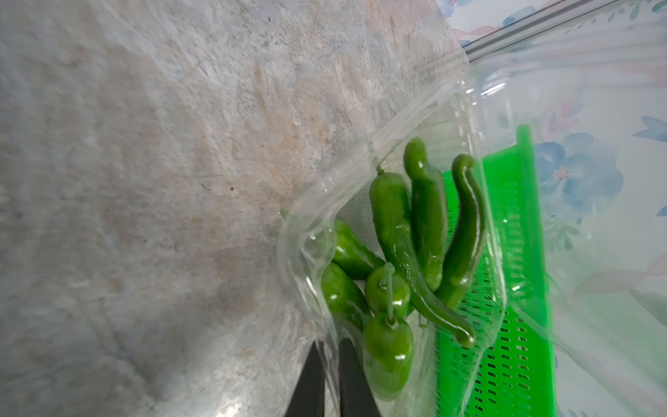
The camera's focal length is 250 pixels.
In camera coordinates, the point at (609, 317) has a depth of 45.5 cm.
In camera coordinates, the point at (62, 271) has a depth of 7.1 cm.
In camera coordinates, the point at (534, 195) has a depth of 22.3 cm.
